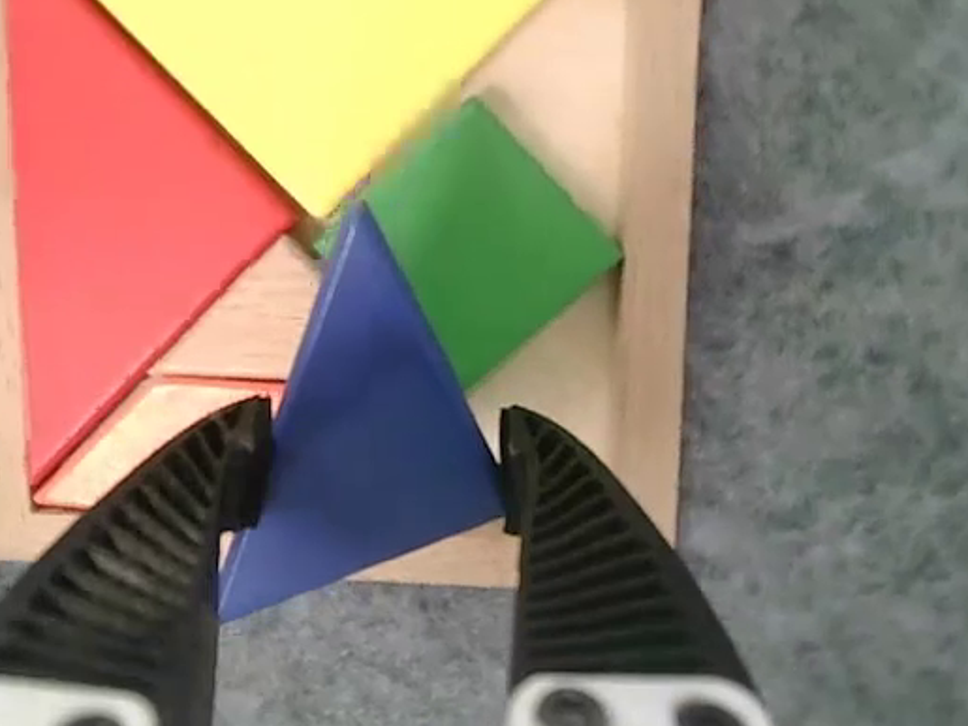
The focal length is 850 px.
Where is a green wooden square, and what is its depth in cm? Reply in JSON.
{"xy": [491, 243], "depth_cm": 13.5}
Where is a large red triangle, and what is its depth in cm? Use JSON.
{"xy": [117, 217], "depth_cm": 14.4}
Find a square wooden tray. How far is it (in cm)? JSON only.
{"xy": [668, 217], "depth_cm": 13.3}
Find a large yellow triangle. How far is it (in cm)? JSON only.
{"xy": [324, 10], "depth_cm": 13.5}
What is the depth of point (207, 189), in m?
0.140
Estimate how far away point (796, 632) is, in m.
0.145
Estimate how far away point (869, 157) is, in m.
0.134
